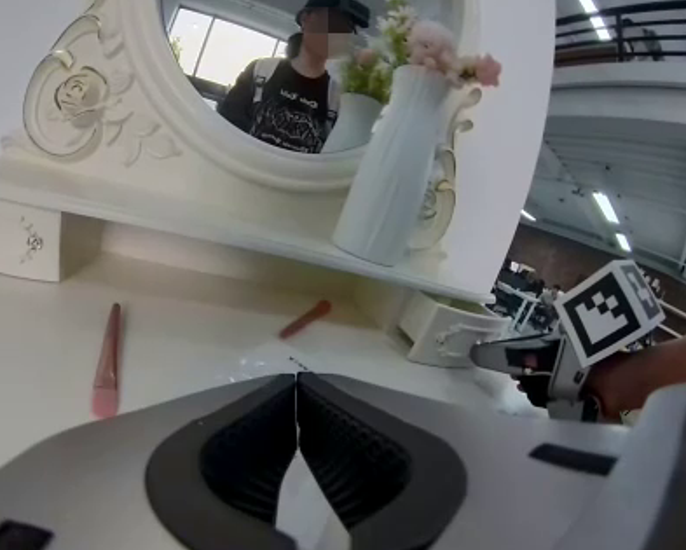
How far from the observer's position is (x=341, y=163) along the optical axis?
33.1 cm

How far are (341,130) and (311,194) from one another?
0.345 ft

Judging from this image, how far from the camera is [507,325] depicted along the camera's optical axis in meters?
0.363

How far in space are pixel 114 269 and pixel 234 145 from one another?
201 millimetres

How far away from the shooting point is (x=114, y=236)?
0.247 metres

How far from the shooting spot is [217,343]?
0.205m

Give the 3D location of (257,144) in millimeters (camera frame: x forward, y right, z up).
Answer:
(280, -99, 157)

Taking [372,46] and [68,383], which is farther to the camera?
[372,46]

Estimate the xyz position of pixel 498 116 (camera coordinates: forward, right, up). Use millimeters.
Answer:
(456, 327, 311)

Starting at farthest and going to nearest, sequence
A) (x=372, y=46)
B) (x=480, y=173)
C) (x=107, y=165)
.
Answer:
(x=480, y=173) > (x=372, y=46) > (x=107, y=165)

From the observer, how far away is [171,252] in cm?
28.7

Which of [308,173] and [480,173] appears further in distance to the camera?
[480,173]

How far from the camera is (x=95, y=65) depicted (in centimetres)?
16.1

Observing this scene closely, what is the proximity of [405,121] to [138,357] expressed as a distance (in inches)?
13.51

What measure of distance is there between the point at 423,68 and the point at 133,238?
0.401m

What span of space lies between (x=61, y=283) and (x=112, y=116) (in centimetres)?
20.0

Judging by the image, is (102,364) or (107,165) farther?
(107,165)

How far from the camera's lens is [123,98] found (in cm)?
19.7

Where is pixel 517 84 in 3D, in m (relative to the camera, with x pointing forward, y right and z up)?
(0.458, 0.403, 0.403)

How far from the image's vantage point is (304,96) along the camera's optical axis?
0.303 m

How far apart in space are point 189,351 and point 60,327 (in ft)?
0.340

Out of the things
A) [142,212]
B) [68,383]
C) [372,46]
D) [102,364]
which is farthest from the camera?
[372,46]

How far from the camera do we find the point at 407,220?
0.304 m
